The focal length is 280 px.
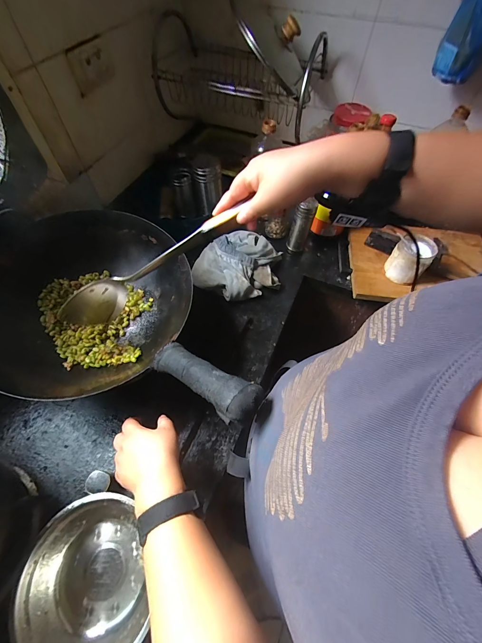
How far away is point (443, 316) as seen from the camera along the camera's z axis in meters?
0.176

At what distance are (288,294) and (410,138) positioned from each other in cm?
45.7

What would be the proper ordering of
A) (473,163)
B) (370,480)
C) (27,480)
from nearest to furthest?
(370,480), (473,163), (27,480)

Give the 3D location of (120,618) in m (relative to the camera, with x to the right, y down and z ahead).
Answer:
(-0.170, 0.418, 0.394)

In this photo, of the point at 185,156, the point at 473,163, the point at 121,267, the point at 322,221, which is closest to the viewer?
the point at 473,163

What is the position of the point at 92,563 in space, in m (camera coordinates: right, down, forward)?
(-0.228, 0.372, 0.431)

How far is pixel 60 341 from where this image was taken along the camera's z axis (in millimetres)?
537

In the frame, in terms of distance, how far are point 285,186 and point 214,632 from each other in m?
0.427

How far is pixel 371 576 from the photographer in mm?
116

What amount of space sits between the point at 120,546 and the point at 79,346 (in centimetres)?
33.9

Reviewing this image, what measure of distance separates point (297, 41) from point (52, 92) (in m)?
0.595

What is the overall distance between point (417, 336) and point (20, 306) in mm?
644

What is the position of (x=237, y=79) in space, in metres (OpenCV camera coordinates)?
(-0.010, -0.745, 0.863)

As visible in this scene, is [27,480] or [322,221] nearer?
[27,480]

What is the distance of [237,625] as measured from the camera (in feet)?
0.820

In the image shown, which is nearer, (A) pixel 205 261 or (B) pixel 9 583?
(B) pixel 9 583

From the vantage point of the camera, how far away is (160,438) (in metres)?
0.402

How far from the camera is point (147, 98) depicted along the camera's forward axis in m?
0.874

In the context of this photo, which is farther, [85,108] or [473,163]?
[85,108]

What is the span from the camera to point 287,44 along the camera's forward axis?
0.681m

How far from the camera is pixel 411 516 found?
122mm

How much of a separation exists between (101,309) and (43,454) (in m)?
0.283

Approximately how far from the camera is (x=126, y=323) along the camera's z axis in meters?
0.583
